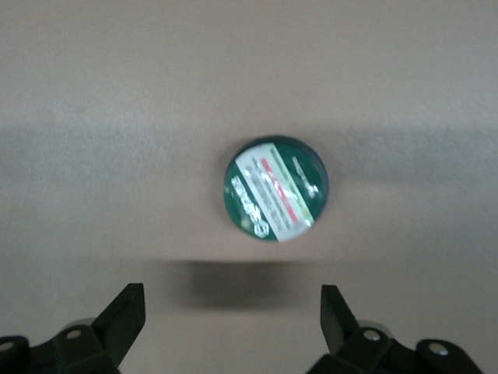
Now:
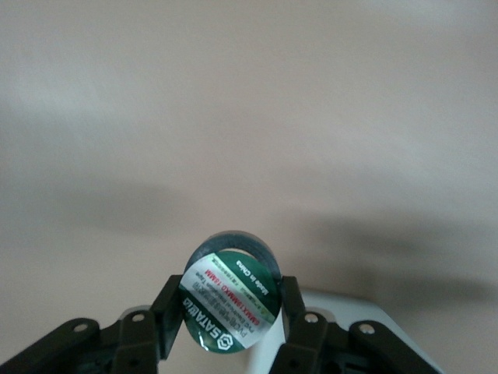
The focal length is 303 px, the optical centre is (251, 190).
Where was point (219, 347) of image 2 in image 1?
moved
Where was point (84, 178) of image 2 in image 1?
[177, 316]
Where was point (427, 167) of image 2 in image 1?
out of view
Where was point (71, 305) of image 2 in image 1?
out of view
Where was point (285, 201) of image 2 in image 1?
out of view
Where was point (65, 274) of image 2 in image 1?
out of view
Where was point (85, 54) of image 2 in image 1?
[149, 101]
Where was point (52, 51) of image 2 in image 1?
[91, 106]
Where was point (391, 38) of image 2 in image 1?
out of view
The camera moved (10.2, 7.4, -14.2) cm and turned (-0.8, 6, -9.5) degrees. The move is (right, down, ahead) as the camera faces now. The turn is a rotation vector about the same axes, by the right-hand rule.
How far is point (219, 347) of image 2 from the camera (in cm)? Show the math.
Match in image 1: it moved, so can't triangulate
Depth by eye ≈ 14.4 cm
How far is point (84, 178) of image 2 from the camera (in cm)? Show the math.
Match in image 1: (177, 316)
Lens distortion: small
With the camera's turn undone = (177, 316) rotated by (0.8, -6, 9.5) degrees = (123, 298)
Disparity in y = 298 - 178 = 120 px
Pixels from centre = 298 - 190 = 108 px
Depth = (focal length * move down - pixels from centre * move ahead) / disparity = (303 * 7.4 - 108 * (-14.2)) / 120 = (2242.2 - (-1533.6)) / 120 = 3775.8 / 120 = 31.5 cm
